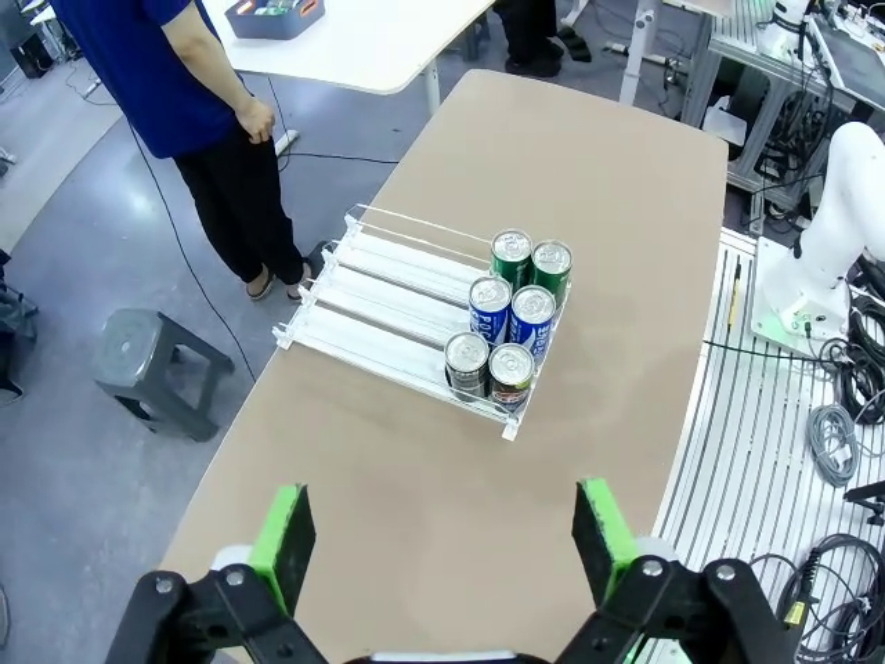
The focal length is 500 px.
What's the minimum gripper opening that fits around the blue beverage can @ x=490, y=291?
about 4.4 centimetres
The length of the blue beverage can @ x=490, y=291 is what?
about 8.8 centimetres
Is the green can @ x=512, y=245 nearer to the camera than the blue-grey bin, or the other way round?
the green can
Estimate the camera's range to the blue beverage can @ x=490, y=291.
about 58.6 centimetres
